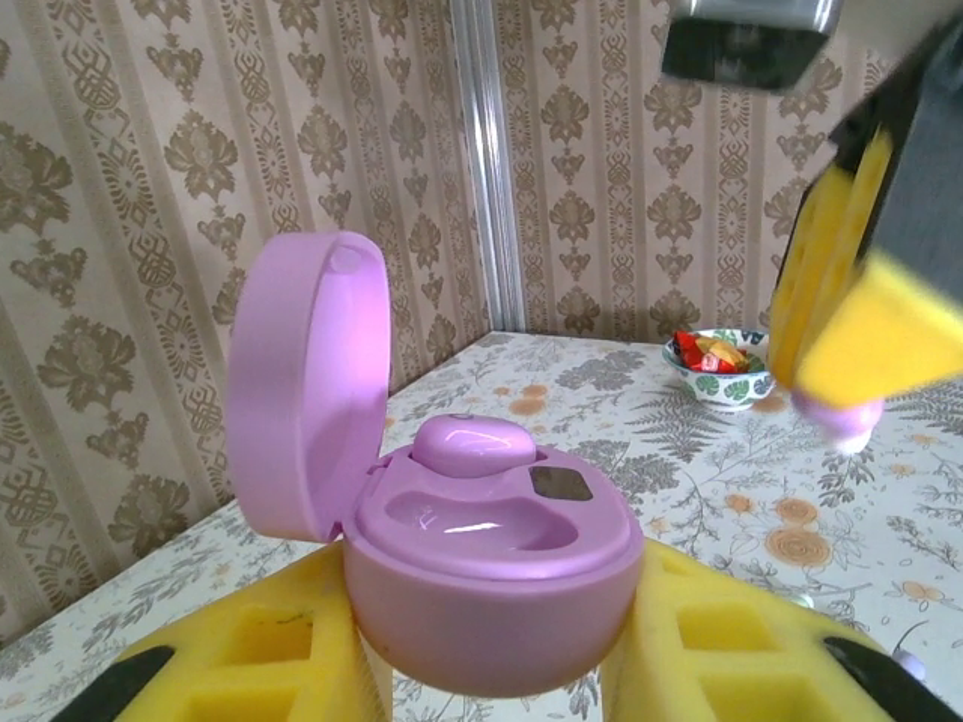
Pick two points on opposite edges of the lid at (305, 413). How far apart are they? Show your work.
Physical size ~ 3.6 cm
Edges: (298, 538), (317, 234)
Apparent size = sqrt((317 - 298)**2 + (538 - 234)**2) = 305 px
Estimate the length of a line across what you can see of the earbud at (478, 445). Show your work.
Physical size ~ 2.0 cm
Edges: (414, 445), (534, 445)
Apparent size = 534 - 414 = 120 px
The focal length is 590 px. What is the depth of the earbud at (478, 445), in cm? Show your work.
Distance from the camera = focal length * physical size / apparent size = 590 * 2.0 / 120 = 9.8 cm
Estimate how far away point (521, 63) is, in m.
0.776
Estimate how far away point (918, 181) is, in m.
0.120
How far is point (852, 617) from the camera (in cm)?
33.3
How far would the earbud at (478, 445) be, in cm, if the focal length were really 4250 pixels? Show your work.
Distance from the camera = focal length * physical size / apparent size = 4250 * 2.0 / 120 = 70.8 cm
